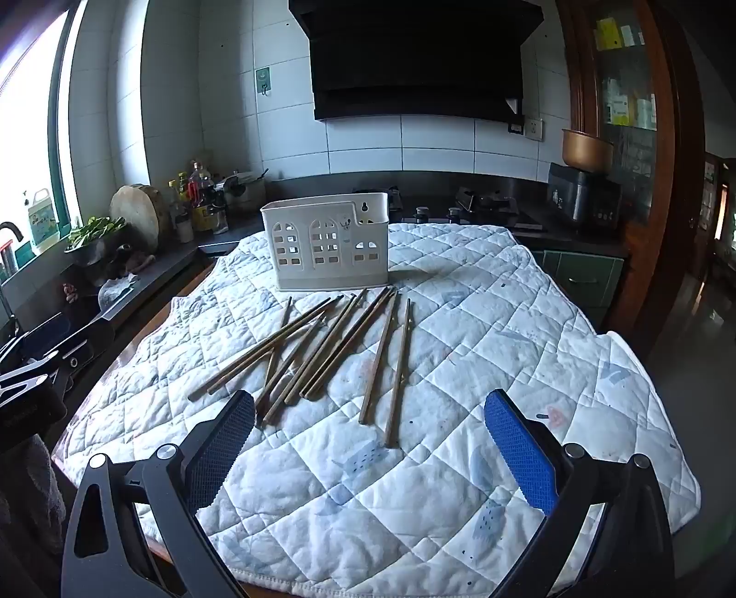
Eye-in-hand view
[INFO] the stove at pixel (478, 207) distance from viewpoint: 36.1 in.
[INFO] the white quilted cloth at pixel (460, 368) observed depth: 11.8 in.
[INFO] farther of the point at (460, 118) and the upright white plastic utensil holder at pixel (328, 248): The point at (460, 118).
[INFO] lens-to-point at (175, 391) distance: 11.2 in.
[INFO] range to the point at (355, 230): 16.0 in.
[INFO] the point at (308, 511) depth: 6.9 in.
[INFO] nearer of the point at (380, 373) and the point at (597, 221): The point at (380, 373).
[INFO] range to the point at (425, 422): 9.6 in.
